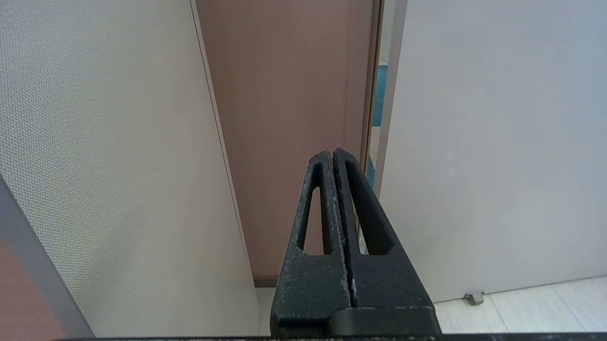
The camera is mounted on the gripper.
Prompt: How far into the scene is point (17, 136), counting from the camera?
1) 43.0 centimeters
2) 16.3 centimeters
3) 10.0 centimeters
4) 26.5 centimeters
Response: 2)

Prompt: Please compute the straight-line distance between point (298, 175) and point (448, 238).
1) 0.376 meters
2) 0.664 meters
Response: 1)

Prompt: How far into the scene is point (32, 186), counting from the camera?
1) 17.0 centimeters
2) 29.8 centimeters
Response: 1)

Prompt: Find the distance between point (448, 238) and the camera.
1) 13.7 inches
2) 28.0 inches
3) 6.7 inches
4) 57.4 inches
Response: 2)

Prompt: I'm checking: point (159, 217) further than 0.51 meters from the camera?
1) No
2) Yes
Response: 1)

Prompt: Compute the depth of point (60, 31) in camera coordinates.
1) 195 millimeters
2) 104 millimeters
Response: 1)

